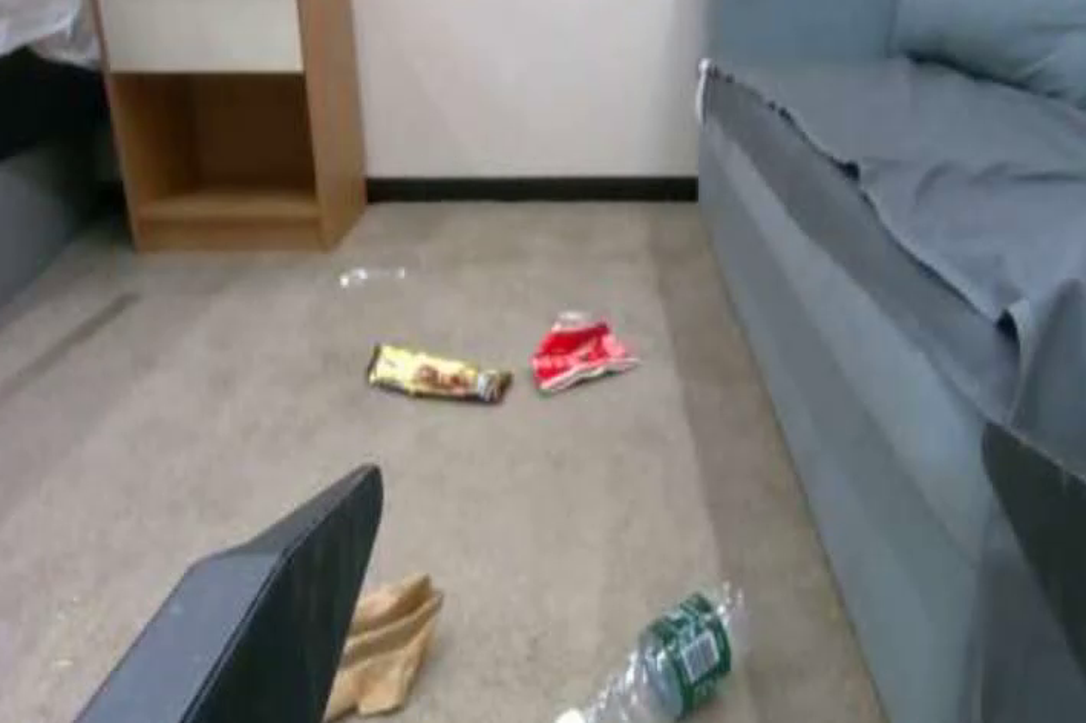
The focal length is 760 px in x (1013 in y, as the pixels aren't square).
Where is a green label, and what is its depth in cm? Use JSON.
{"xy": [694, 653], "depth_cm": 59.9}
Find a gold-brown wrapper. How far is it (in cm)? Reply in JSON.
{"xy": [438, 371], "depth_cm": 109.6}
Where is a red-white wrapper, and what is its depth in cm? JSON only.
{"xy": [582, 353], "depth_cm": 113.2}
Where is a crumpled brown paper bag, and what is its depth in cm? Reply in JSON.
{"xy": [383, 645], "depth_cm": 63.5}
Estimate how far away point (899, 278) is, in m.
0.557
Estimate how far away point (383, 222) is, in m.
1.729
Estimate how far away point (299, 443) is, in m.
0.964
